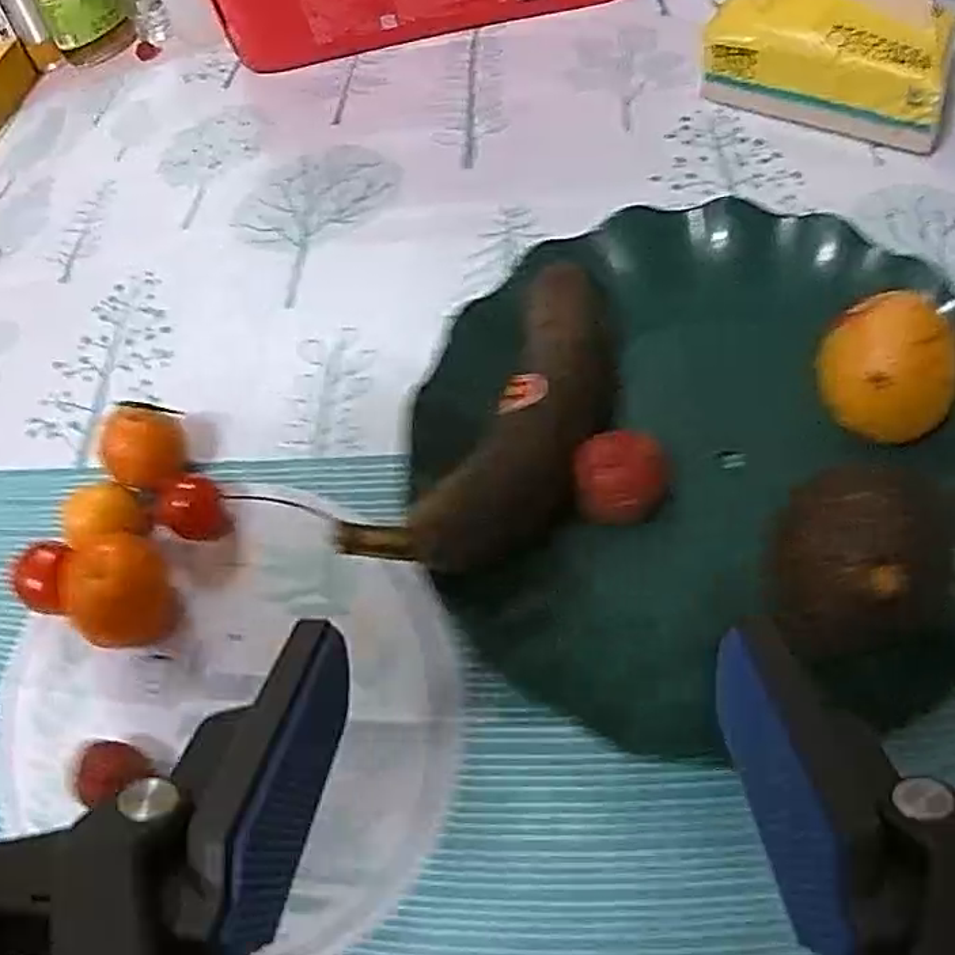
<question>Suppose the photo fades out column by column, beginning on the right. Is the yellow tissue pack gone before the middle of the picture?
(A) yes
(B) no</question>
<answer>A</answer>
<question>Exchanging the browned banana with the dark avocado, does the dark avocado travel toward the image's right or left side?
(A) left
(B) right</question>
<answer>A</answer>
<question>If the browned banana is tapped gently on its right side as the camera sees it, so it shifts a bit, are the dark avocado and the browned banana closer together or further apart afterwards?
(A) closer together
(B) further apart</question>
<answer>B</answer>
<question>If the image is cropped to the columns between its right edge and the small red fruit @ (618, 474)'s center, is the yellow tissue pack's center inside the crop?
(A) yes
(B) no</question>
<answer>A</answer>
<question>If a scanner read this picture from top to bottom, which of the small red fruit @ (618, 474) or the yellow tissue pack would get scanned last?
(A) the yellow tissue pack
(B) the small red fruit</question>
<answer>B</answer>
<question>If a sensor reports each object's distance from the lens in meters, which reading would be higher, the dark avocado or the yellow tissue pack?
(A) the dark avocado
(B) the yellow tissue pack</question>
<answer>B</answer>
